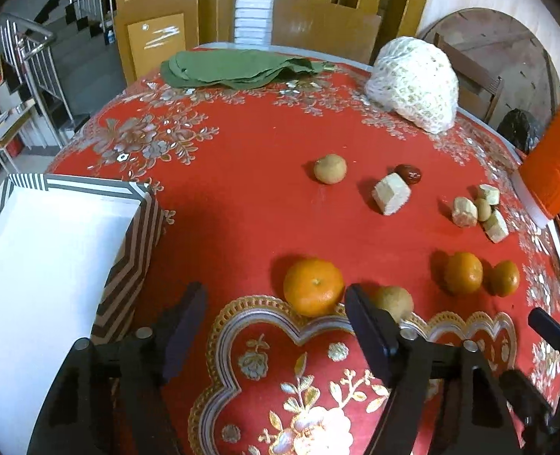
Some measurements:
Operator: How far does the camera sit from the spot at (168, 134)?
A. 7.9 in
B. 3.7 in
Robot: A.
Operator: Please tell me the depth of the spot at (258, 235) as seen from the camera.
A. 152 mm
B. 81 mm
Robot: A.
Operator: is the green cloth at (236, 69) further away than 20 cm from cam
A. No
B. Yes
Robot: B.
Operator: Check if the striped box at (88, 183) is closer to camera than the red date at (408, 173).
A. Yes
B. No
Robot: A.
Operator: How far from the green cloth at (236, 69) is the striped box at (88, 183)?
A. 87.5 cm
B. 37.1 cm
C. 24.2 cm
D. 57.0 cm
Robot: C.
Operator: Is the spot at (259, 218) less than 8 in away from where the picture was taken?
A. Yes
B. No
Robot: A.
